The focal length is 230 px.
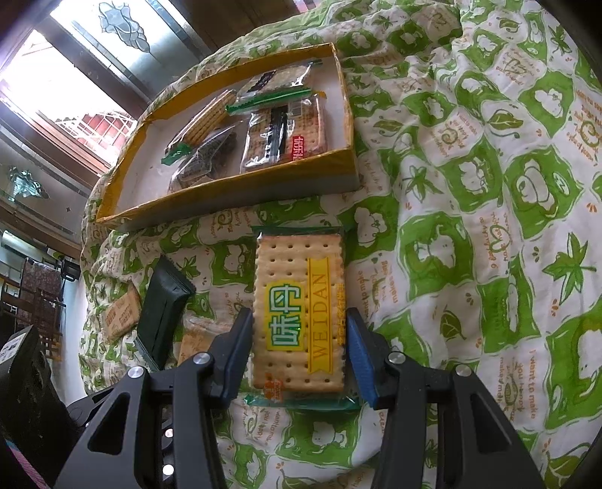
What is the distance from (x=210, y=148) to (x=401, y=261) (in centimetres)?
17.0

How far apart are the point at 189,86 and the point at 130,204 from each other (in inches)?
6.87

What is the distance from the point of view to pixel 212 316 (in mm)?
148

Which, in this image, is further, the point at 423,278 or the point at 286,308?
the point at 286,308

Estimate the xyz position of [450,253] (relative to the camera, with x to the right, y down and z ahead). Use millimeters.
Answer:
(68, 0, 88)

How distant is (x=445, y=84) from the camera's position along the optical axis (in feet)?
0.38

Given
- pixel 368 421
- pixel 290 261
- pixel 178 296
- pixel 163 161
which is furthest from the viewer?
pixel 163 161

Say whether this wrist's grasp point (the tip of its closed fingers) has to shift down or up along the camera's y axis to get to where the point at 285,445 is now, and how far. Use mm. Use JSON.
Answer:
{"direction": "down", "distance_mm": 73}

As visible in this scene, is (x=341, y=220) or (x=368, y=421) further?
(x=341, y=220)

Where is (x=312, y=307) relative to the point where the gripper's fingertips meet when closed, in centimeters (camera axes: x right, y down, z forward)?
(0.5, -1.0, -2.0)

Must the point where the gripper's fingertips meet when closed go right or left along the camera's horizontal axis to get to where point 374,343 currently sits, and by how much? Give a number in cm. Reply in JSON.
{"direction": "right", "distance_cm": 2.9}

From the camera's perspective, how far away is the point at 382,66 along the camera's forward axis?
17.1cm

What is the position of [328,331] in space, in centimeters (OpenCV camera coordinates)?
(1.4, 3.7, 10.5)

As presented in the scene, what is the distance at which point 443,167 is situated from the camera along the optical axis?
4.59 inches

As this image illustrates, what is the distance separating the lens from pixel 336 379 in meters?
0.10

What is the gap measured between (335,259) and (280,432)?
10.7cm

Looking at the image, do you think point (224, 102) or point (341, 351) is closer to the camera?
point (341, 351)

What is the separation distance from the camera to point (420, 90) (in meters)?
0.14

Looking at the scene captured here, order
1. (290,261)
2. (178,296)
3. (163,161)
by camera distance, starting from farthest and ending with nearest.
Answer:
(163,161)
(178,296)
(290,261)

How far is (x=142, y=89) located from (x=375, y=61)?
128.9 cm

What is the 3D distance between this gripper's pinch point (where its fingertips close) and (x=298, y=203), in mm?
73

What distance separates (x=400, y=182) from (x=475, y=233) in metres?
0.05

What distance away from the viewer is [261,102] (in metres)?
0.16

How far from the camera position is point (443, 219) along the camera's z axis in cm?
9.3

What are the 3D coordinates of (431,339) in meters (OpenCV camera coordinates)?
(0.053, 0.035, 0.077)

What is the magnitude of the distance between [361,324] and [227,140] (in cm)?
18.5

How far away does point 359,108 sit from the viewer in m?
0.17
